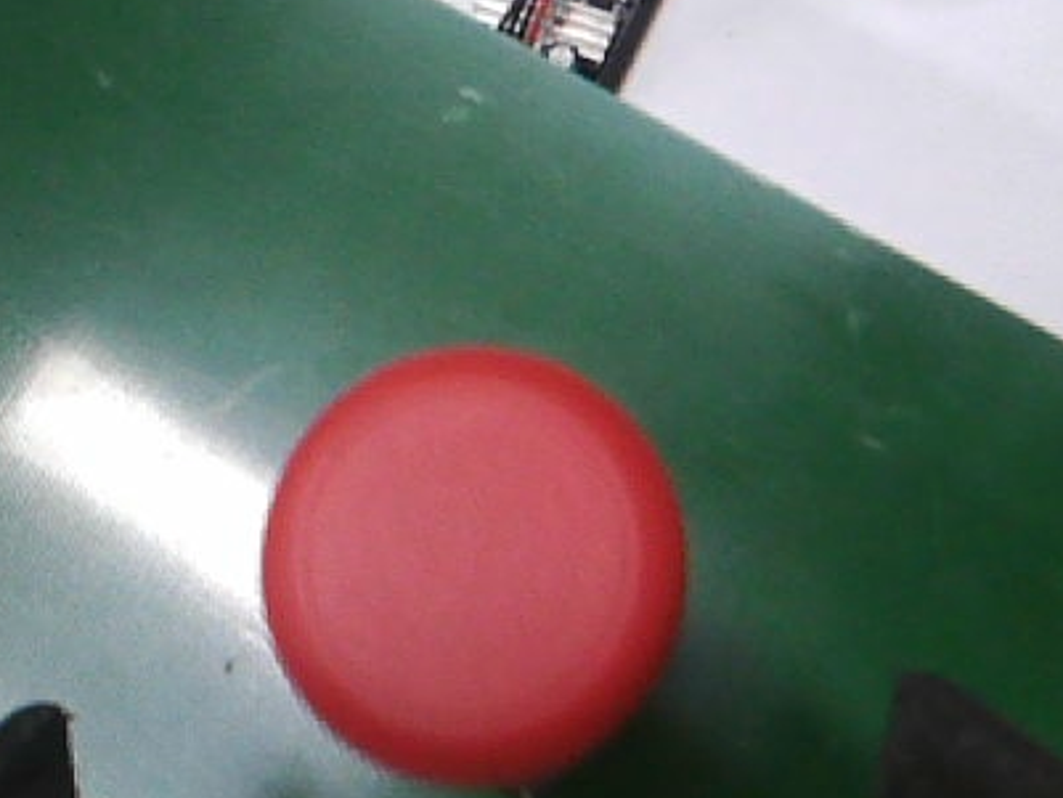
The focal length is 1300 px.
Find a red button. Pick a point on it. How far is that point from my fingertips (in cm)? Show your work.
Where the fingertips would meet: pixel (501, 794), depth: about 11.7 cm
Red button: pixel (473, 534), depth: about 11.1 cm
Ahead = object depth - fingertip depth = 11.1 - 11.7 = -0.6 cm
Right of the fingertips: about -0.3 cm
Down from the fingertips: about -2.4 cm
Distance = sqrt(ahead^2 + right^2 + down^2) = sqrt((-0.6)^2 + (-0.3)^2 + (-2.4)^2) = 2.5 cm
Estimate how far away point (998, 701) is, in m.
0.18
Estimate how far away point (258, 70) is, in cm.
21.0
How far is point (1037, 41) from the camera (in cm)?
27.7
